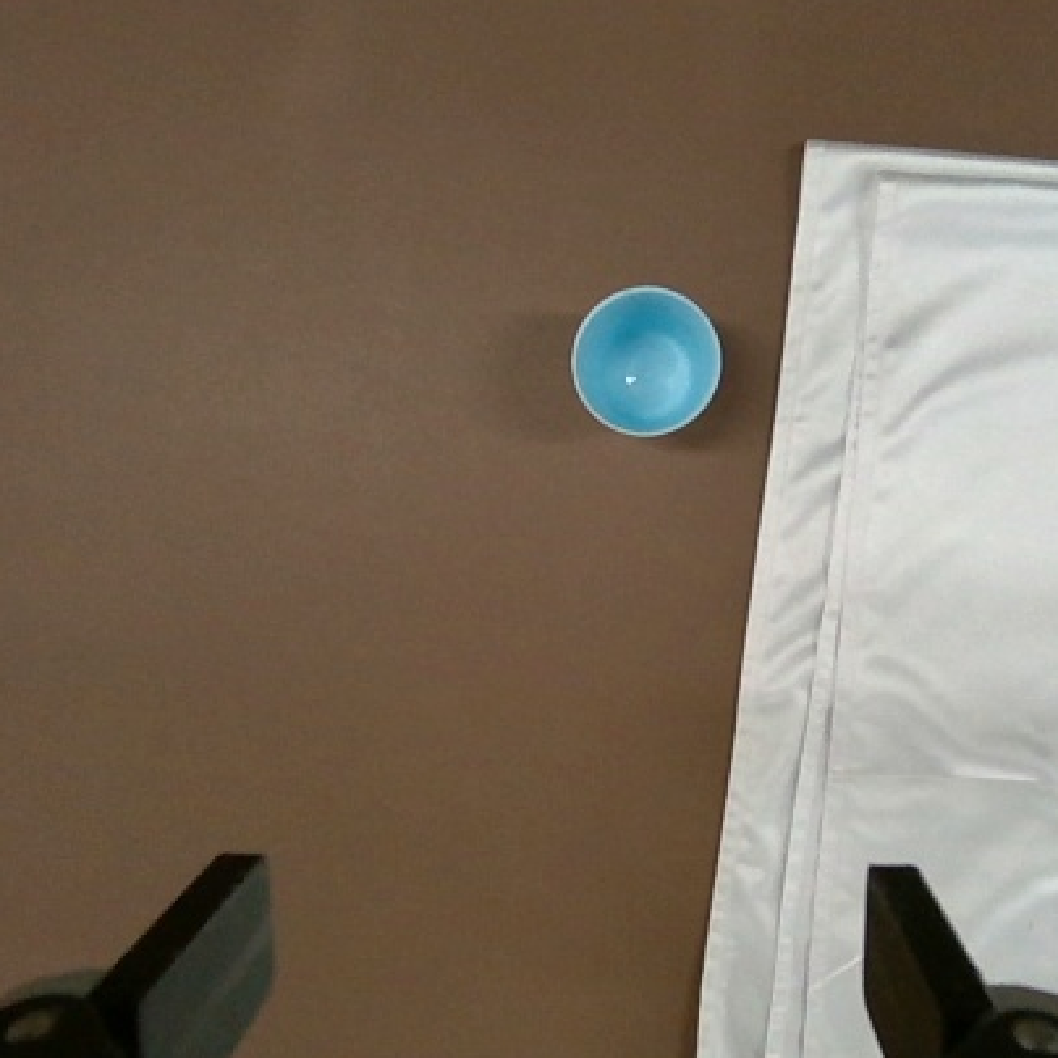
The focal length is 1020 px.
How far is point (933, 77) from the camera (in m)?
0.59
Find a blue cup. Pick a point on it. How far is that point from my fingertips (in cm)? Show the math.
Where the fingertips would meet: at (570, 910), depth ≈ 16.4 cm
Blue cup: at (645, 346), depth ≈ 60.1 cm
Forward = object depth − fingertip depth = 60.1 − 16.4 = 43.7 cm
Right of the fingertips ≈ 1.7 cm
Down from the fingertips ≈ -16.9 cm
Straight-line distance = √(forward² + right² + down²) = √(43.7² + 1.7² + (-16.9)²) = 46.9 cm
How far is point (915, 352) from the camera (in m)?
0.60
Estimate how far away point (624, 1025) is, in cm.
62.4
